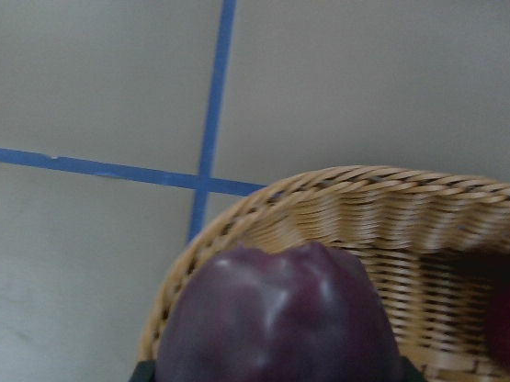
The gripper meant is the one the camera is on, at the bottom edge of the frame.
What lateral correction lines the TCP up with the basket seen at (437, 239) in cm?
Right 11.5 centimetres.
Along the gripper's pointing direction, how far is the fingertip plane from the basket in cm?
11.8 centimetres.
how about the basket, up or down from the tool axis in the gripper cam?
Up.
